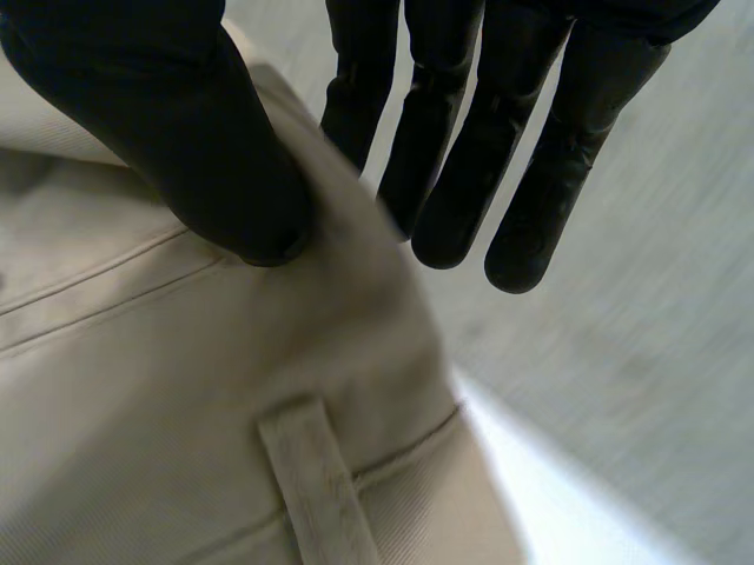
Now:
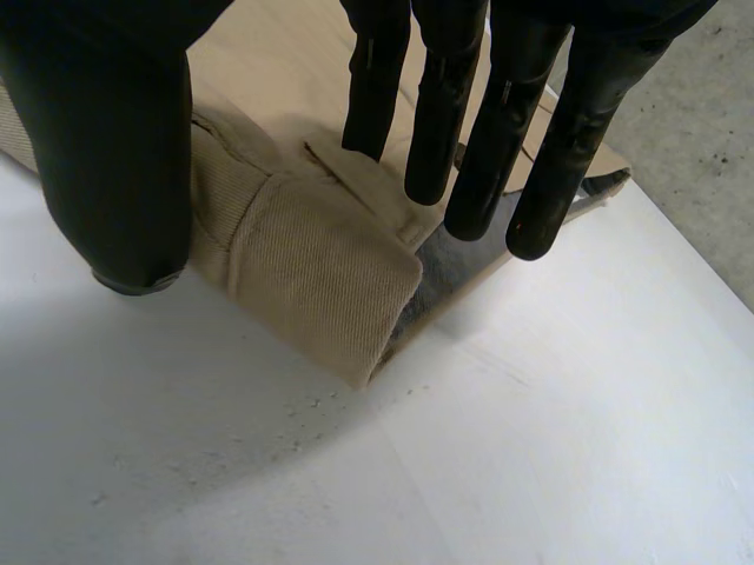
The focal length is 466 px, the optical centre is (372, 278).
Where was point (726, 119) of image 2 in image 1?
[469, 297]
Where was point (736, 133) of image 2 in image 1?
[478, 307]
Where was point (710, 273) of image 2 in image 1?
[495, 417]
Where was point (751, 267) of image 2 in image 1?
[521, 403]
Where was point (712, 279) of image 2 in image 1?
[496, 424]
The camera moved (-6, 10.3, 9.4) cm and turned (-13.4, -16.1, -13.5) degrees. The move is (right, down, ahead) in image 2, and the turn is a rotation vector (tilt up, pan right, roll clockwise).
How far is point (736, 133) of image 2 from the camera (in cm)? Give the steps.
In image 1: (478, 307)
Lens distortion: small
With the camera's turn undone = (478, 307) rotated by (13.4, 16.1, 13.5) degrees = (632, 238)
Parallax in y = 238 - 133 = 105 px
Pixels from centre = 238 - 278 = -40 px
Depth = (focal length × move down - pixels from centre × move ahead) / parallax = (466 × 10.3 - (-40) × 9.4) / 105 = (4799.8 - (-376)) / 105 = 5175.8 / 105 = 49.3 cm
